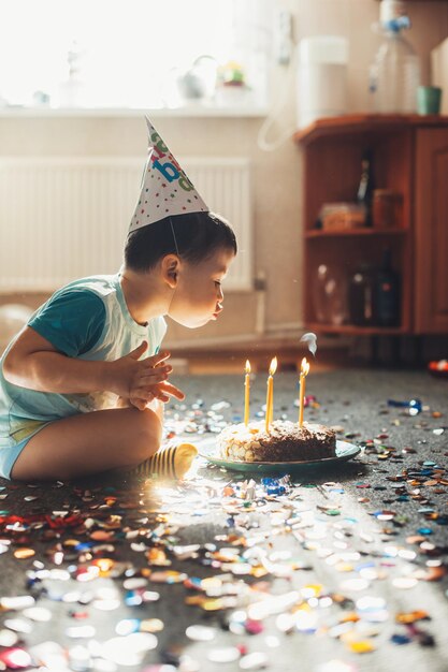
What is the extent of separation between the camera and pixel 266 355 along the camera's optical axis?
3.00 metres

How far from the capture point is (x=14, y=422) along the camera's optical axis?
124cm

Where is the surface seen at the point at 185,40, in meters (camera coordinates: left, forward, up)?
(0.14, 3.04, 1.09)

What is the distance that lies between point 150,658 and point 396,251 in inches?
95.6

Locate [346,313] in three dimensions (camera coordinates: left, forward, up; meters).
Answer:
(-0.43, 2.90, 0.08)

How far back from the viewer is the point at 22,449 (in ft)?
3.98

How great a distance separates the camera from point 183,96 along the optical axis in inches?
118

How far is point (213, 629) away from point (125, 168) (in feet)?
7.92

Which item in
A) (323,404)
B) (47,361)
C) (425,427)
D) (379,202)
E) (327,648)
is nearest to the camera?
(327,648)

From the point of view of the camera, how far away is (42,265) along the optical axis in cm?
296

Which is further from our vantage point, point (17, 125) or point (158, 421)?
point (17, 125)

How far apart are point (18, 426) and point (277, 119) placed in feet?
6.85

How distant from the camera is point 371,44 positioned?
3.00 meters

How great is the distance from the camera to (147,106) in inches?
120

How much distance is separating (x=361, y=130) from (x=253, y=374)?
889 millimetres

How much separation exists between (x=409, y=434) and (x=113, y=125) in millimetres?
1868

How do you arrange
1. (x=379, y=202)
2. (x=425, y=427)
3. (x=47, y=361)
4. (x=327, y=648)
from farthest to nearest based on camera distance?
1. (x=379, y=202)
2. (x=425, y=427)
3. (x=47, y=361)
4. (x=327, y=648)

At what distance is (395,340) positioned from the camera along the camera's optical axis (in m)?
2.90

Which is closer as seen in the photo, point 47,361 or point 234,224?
point 47,361

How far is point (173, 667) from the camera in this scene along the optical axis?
0.64 m

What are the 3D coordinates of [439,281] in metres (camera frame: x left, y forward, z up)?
(-0.71, 2.70, 0.18)

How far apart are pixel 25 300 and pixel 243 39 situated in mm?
1235

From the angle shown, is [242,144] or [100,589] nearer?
[100,589]
